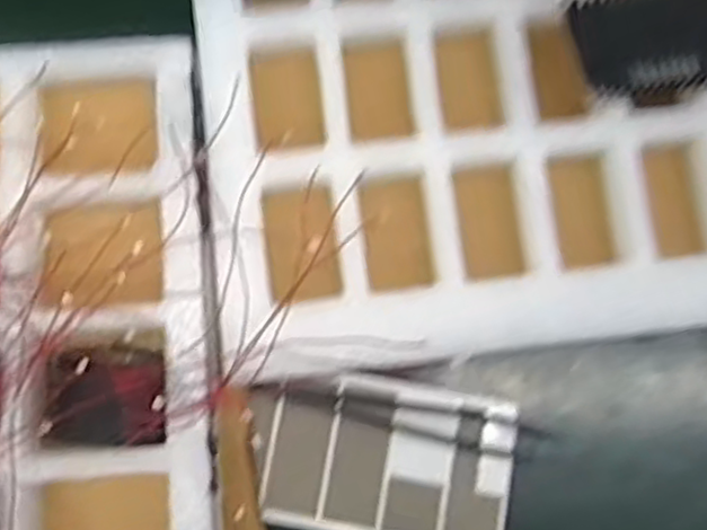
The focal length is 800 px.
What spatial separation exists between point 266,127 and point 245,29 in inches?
1.48

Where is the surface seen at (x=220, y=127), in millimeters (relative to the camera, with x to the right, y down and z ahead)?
(-49, -50, 293)

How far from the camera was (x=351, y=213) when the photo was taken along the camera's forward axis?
0.292m

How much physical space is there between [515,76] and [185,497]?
0.194 metres

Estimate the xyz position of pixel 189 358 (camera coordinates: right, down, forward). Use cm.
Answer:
(-5.6, 3.2, 26.9)

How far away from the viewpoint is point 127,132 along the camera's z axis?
298 mm

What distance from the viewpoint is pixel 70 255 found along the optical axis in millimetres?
287

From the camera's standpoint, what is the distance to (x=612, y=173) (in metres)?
0.305

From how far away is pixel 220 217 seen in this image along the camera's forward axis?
0.933 feet

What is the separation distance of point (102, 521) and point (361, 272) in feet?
0.425

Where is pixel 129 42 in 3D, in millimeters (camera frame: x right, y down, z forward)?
(-84, -83, 297)

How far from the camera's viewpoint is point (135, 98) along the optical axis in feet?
0.985

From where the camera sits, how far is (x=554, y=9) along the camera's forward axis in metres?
0.296

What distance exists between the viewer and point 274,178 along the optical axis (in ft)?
0.985

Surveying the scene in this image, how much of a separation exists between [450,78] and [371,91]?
35 mm

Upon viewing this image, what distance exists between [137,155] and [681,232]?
214mm

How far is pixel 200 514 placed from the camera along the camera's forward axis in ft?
0.860
